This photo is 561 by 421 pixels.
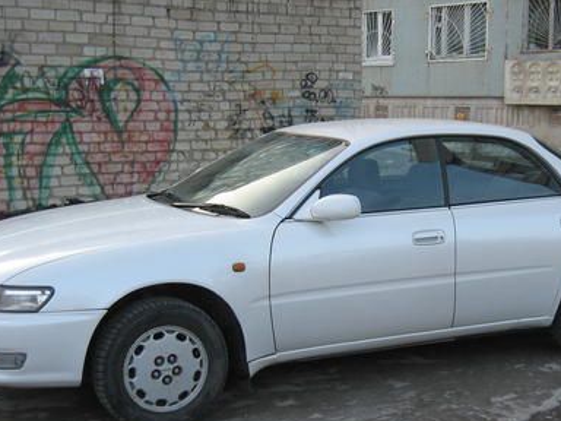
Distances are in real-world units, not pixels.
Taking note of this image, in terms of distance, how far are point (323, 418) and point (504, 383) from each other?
1.19 m

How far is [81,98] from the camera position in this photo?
11.5 m

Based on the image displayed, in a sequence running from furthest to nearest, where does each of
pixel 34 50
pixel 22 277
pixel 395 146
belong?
1. pixel 34 50
2. pixel 395 146
3. pixel 22 277

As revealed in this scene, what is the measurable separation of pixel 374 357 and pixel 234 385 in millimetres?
984

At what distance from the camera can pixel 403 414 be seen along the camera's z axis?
5.15 meters

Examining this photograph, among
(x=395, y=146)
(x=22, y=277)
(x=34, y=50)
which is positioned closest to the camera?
(x=22, y=277)

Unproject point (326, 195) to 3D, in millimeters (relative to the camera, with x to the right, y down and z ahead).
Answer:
(249, -83, 5373)

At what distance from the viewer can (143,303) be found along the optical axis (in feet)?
15.8

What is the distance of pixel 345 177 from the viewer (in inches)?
215

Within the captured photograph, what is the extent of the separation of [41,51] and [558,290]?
7281mm

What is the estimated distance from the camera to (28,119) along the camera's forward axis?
1126 cm

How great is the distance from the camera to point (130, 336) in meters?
4.76

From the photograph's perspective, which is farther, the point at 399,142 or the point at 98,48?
the point at 98,48

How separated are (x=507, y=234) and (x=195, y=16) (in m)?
7.44

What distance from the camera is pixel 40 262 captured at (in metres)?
4.73

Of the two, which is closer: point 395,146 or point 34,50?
point 395,146

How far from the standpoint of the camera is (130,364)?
4801 mm

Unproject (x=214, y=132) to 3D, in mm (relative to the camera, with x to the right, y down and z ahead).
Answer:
(-828, -977, 12551)

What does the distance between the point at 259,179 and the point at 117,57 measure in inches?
261

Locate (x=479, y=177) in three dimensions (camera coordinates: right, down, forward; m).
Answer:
(1.18, -0.20, 5.84)

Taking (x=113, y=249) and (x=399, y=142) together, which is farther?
(x=399, y=142)

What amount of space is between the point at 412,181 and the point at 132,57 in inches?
273

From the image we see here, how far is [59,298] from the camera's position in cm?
466
